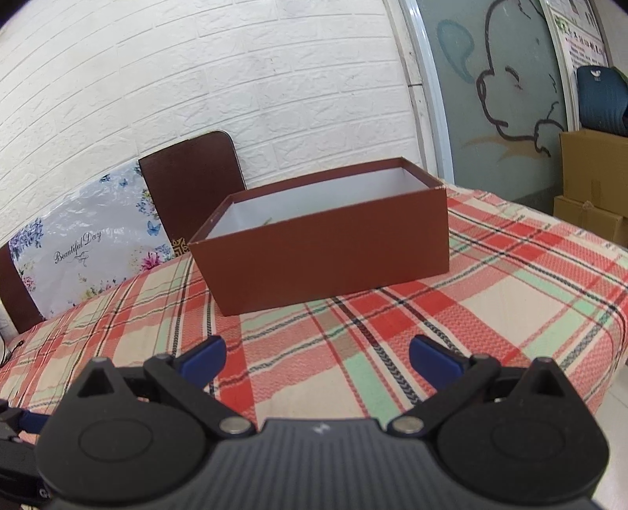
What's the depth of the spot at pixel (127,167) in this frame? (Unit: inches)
19.7 in, roughly.

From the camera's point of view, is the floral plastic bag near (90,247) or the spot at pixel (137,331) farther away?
It would be the floral plastic bag near (90,247).

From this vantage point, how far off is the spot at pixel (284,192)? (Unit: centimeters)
It's roughly 44.2 cm from the lens.

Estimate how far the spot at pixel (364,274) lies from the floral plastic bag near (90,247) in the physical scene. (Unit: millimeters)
Looks like 622 mm.

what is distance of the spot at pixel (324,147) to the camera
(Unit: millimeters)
Close to 647 mm.

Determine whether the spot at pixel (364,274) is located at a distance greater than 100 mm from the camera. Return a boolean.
True

